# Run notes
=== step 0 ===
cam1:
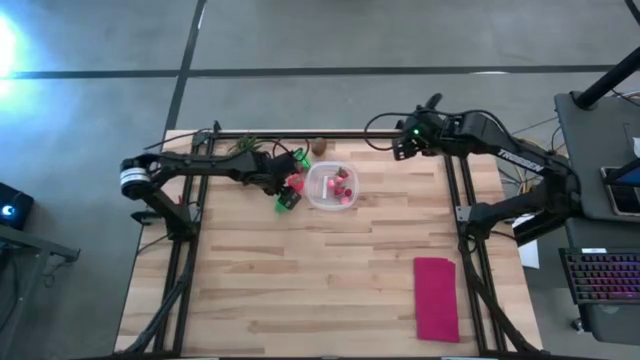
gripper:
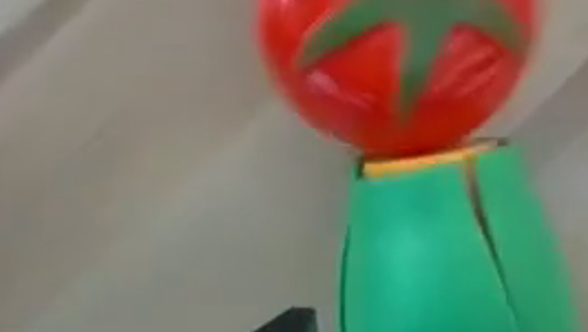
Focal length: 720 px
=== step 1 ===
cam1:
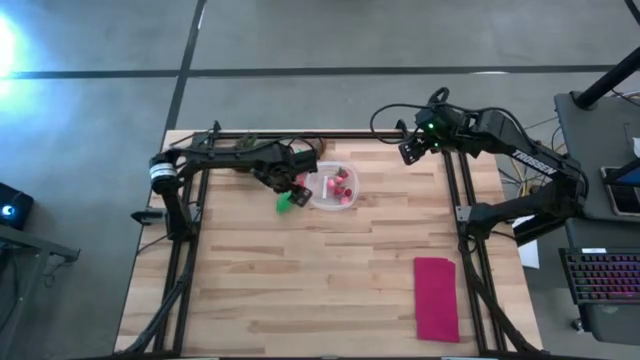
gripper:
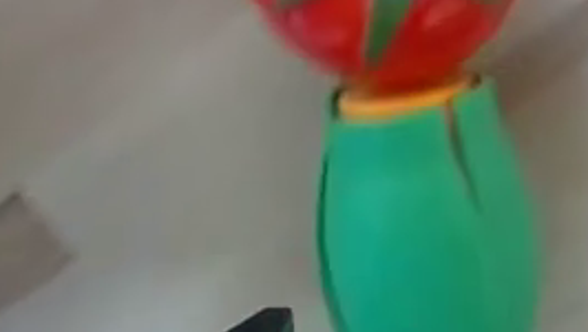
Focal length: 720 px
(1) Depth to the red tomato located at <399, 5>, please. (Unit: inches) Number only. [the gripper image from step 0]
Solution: 5
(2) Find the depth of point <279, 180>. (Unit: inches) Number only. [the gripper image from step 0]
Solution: 7
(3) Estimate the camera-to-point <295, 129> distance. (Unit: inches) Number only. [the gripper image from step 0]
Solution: 7
